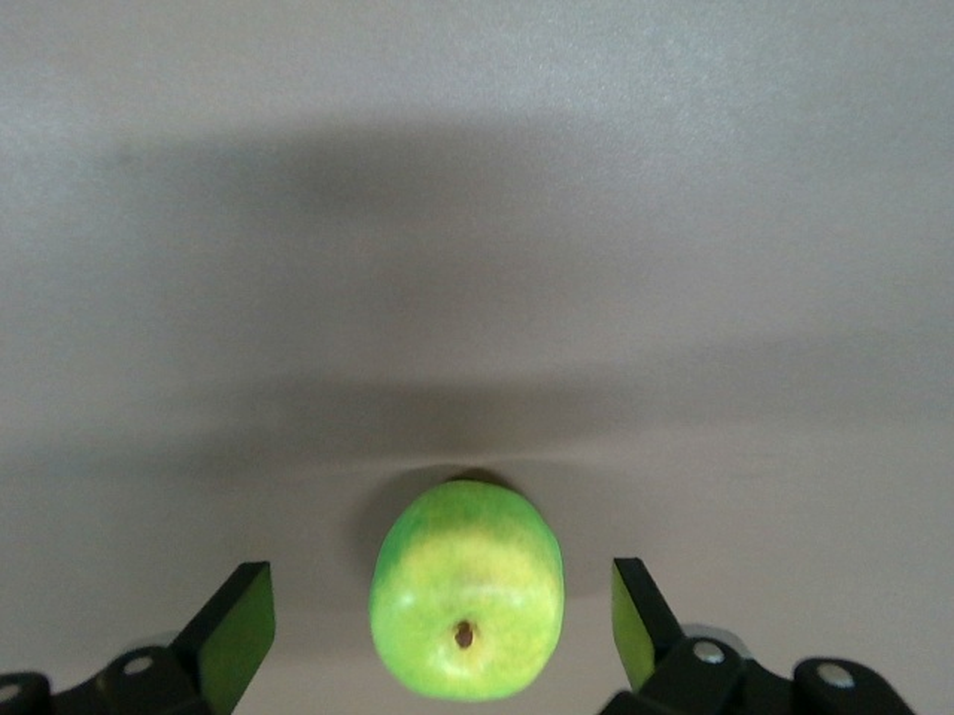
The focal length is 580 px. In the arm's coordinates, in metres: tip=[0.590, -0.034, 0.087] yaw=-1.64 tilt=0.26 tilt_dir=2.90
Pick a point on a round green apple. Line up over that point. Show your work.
Round green apple: at (468, 572)
Where the gripper would land: (461, 423)
Gap right in the image ≈ 0.006 m
Gap up in the image ≈ -0.029 m
Image right, in the arm's axes = (cos(yaw), sin(yaw)) = (cos(-1.64), sin(-1.64)) = (-0.069, -0.998)
Image up, in the arm's axes = (-sin(yaw), cos(yaw)) = (0.998, -0.069)
Move = gap right · image right + gap up · image up = 0.006 · (-0.069, -0.998) + (-0.029) · (0.998, -0.069) = (-0.029, -0.004) m
New position = tip + move = (0.590, -0.034) + (-0.029, -0.004) = (0.561, -0.038) m
Distance to move = √((-0.029)² + (-0.004)²) = 0.029 m
Lined up to begin with (within 0.02 m)? 0.029 ≥ 0.02, so no
